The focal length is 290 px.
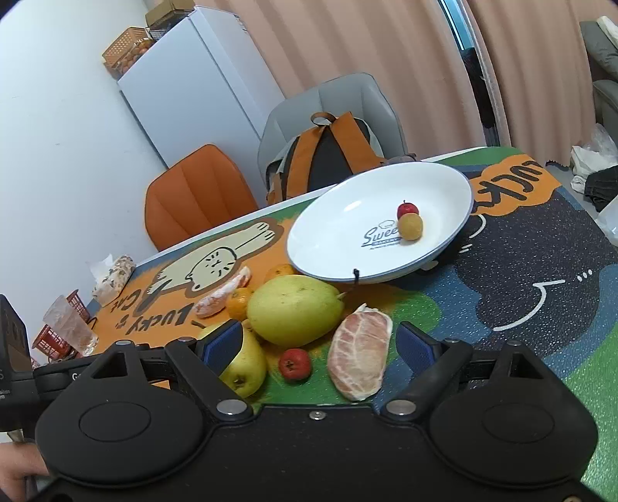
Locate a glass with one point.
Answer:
(70, 324)

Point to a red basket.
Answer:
(50, 340)

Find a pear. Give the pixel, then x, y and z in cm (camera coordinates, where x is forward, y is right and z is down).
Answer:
(296,315), at (21.4, -1.6, 4.6)

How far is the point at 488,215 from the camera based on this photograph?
10.35 inches

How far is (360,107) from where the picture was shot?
703mm

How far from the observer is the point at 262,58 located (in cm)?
121.0

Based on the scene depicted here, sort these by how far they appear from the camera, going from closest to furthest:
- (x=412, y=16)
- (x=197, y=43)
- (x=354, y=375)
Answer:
1. (x=354, y=375)
2. (x=197, y=43)
3. (x=412, y=16)

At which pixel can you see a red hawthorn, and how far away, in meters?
[294,364], 0.207 meters

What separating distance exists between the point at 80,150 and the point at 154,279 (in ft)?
2.482

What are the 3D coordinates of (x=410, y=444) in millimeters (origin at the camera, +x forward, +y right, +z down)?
(45, 18, 37)

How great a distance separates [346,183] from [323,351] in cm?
22.9

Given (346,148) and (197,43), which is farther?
(197,43)

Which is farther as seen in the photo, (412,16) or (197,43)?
(412,16)

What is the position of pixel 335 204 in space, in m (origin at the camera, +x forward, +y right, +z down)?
(0.365, 0.022, -0.064)

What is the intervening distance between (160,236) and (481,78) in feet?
5.770

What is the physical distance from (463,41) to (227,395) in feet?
5.616

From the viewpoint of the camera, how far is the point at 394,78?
1.197 metres

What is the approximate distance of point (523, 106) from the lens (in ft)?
3.552

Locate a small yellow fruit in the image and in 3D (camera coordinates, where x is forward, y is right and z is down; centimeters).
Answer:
(410, 227), at (26.9, 9.0, -2.7)

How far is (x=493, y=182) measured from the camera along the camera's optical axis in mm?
298

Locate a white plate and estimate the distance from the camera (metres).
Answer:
(348, 216), 0.356 metres

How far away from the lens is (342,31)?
1086mm

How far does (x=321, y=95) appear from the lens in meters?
0.793
